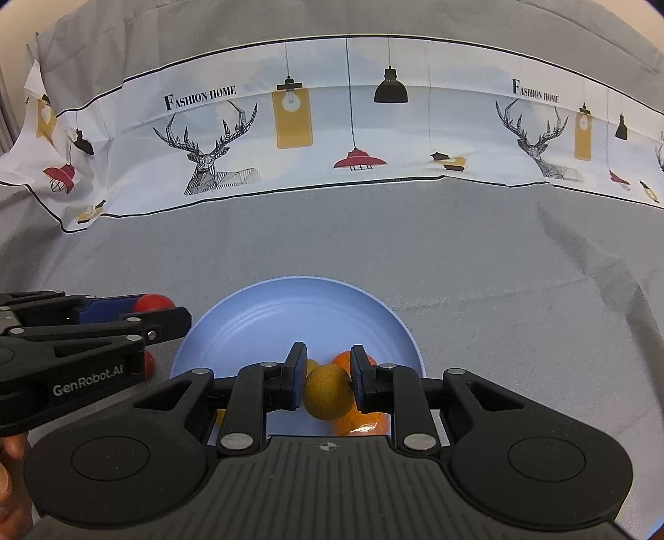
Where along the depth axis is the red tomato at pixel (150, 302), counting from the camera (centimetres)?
about 16.7 cm
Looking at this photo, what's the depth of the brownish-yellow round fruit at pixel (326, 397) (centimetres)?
about 12.0 cm
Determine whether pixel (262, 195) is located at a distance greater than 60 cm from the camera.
no
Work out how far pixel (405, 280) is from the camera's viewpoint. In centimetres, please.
about 30.2 cm
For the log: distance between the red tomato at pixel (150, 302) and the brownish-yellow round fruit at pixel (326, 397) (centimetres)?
about 12.2 cm
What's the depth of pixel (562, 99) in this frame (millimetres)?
about 414 mm
